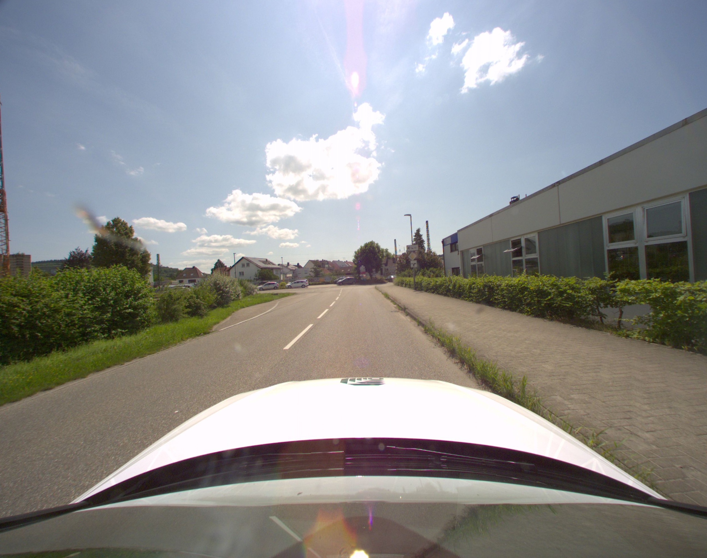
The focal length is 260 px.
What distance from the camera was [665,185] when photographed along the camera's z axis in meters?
6.25

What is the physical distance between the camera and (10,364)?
613cm

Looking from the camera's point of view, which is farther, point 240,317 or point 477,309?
point 240,317

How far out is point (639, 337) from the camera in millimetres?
4492

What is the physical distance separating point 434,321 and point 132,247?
44.1 metres

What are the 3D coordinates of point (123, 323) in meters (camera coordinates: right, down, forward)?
(-8.44, 1.61, 9.50)

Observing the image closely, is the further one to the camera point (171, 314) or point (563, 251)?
point (171, 314)

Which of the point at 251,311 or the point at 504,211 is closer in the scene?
the point at 504,211

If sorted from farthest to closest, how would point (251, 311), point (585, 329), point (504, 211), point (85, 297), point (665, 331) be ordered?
point (251, 311)
point (504, 211)
point (85, 297)
point (585, 329)
point (665, 331)

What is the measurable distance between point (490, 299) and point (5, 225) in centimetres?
5271

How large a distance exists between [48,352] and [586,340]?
41.3ft

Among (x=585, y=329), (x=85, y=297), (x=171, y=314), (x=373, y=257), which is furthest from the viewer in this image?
(x=373, y=257)

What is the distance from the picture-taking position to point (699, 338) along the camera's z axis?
373 centimetres

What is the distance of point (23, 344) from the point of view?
6482 millimetres

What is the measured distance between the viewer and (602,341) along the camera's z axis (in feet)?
14.7

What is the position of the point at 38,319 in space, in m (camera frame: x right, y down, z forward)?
(-8.17, 1.06, 6.76)

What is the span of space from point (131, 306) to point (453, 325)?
36.4 feet

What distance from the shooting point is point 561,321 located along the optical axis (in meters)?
6.13

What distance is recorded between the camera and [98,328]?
8.20m

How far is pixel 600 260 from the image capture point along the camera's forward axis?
8288mm

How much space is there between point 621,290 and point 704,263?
8.84 ft

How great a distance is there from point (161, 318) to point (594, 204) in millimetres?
17282

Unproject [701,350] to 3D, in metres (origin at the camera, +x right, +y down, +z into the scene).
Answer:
(4.79, 1.01, 3.70)
